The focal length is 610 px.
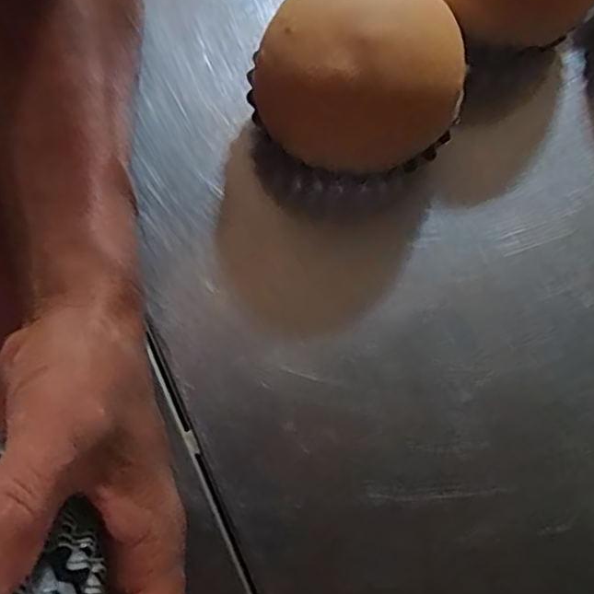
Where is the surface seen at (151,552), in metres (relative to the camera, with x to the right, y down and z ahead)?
(-0.049, 0.085, 0.206)

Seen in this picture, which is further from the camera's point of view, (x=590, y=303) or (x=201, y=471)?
(x=590, y=303)

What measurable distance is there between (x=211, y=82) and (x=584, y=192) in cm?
20.1

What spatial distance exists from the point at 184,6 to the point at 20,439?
26.4 cm

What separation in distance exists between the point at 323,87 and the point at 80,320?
0.14 meters

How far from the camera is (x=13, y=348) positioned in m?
0.23

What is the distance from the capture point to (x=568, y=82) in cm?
32.8

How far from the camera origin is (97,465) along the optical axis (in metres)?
0.19

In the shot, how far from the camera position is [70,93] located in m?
0.25

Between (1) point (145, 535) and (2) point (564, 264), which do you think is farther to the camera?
(2) point (564, 264)

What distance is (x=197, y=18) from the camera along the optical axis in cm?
33.5

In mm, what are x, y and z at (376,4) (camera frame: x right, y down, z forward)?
(34, -125, 259)

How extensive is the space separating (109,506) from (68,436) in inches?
1.55

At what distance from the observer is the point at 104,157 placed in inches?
9.68

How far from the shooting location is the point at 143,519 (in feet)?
0.67

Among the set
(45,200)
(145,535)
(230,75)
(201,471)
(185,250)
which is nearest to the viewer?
(145,535)

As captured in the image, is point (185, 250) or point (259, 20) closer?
point (185, 250)

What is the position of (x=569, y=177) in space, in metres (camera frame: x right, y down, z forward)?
(0.138, -0.061, 0.312)

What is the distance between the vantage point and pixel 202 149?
1.022 feet

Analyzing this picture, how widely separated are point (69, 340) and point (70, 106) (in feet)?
0.35

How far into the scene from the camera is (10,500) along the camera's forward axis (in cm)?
14.9

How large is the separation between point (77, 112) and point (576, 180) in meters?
0.24

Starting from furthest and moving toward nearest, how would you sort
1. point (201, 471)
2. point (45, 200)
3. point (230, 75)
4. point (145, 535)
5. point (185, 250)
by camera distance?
point (230, 75)
point (185, 250)
point (201, 471)
point (45, 200)
point (145, 535)
